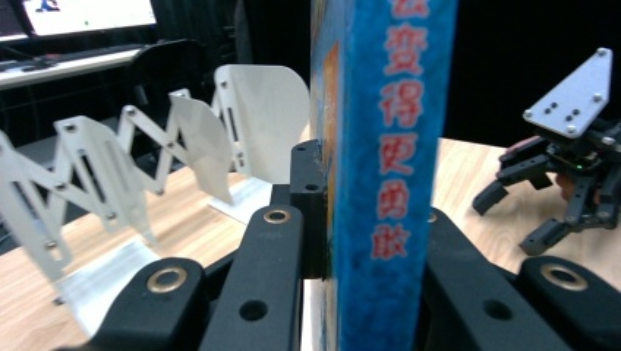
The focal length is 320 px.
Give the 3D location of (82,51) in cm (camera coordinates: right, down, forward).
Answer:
(-115.8, -63.0, 160.0)

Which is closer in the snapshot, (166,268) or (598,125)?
(166,268)

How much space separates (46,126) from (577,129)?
2170 mm

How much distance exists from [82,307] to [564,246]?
47.4 cm

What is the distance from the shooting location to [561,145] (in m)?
0.294

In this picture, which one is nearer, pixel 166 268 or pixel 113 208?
pixel 166 268

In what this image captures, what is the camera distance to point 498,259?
31.0cm

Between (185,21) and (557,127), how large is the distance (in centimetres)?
220.9

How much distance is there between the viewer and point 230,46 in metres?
1.919

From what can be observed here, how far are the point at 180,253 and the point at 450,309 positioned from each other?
35.0 cm

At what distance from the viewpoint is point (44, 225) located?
1.010 ft

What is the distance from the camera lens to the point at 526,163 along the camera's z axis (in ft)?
1.093

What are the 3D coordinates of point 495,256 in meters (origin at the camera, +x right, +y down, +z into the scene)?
(0.183, 0.080, 0.313)

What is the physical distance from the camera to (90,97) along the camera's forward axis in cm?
181.8

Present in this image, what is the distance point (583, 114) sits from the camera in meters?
0.268

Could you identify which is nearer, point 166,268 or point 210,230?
point 166,268

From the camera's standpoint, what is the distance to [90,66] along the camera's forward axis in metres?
1.346

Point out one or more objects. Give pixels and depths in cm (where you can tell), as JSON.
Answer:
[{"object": "white accordion-style rack", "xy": [145, 168]}, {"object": "book", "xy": [374, 242], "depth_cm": 5.1}]
